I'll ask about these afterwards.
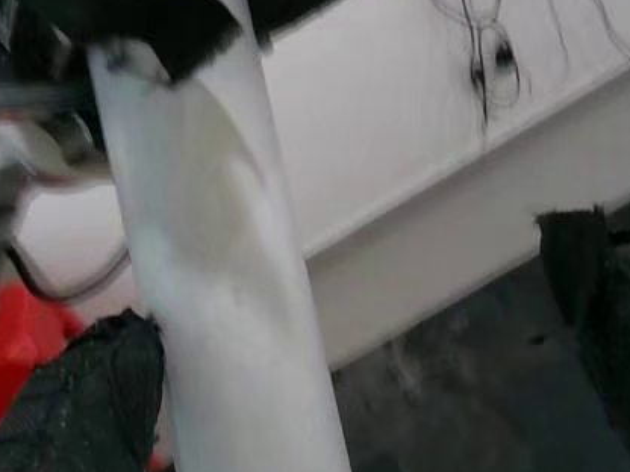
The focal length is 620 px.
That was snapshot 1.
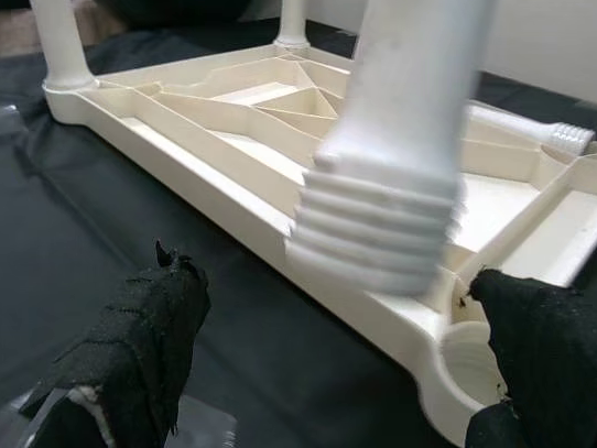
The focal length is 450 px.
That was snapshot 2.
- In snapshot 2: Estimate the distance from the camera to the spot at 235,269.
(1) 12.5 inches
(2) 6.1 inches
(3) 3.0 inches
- 1
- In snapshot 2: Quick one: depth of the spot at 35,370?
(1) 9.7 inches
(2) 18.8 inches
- 1
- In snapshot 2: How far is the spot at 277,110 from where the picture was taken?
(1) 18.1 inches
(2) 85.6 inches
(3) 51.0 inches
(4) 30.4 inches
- 1
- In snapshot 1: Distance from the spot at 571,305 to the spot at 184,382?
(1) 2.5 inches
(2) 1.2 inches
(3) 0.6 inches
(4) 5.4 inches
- 1
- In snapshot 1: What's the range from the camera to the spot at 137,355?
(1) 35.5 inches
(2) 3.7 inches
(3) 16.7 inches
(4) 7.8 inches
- 2
